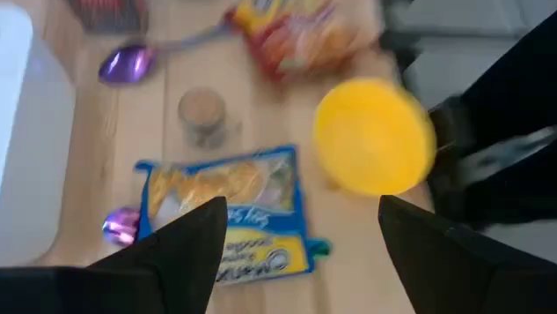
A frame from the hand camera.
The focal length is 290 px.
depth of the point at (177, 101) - 307 mm
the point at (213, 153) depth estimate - 293 mm
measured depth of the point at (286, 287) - 261 mm
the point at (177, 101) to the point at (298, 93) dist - 135 mm
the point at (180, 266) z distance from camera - 67 mm
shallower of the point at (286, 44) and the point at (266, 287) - The point at (266, 287)
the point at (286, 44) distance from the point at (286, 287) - 243 mm
